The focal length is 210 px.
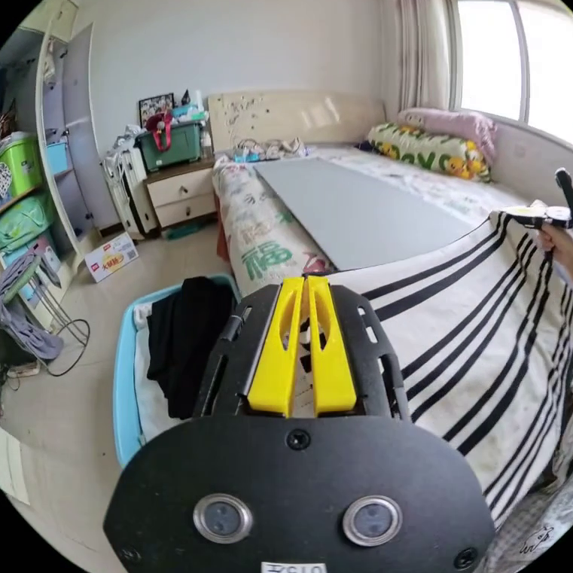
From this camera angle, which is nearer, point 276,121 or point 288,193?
point 288,193

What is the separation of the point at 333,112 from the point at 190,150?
1974mm

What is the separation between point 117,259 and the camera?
164.3 centimetres

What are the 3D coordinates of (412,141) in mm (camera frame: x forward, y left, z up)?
(1548, -1241, 1441)

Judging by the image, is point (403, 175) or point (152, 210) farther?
point (152, 210)

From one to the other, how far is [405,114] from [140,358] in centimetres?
308.8

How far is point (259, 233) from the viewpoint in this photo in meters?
0.627

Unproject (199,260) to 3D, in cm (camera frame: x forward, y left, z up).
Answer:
(168.6, 73.4, 21.3)

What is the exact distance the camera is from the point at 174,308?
0.725 metres

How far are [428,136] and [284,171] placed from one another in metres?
1.575

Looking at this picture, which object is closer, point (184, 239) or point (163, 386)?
point (163, 386)

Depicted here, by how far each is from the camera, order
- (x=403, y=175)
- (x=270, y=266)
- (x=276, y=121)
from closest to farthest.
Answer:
(x=270, y=266), (x=403, y=175), (x=276, y=121)

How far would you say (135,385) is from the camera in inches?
23.25

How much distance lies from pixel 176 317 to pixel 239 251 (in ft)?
1.095

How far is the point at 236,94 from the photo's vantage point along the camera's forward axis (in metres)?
1.824

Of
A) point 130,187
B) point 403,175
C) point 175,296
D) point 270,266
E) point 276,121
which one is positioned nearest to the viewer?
point 270,266

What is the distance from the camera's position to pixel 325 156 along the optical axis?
1.752m

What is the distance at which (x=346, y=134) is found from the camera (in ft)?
8.135

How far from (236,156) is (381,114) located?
2.478 meters

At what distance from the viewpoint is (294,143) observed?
6.353ft

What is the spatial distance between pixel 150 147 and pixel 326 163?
1779mm

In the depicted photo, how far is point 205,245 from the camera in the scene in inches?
72.65

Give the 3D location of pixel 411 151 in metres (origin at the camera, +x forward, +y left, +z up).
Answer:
(1.565, -1.203, 1.307)
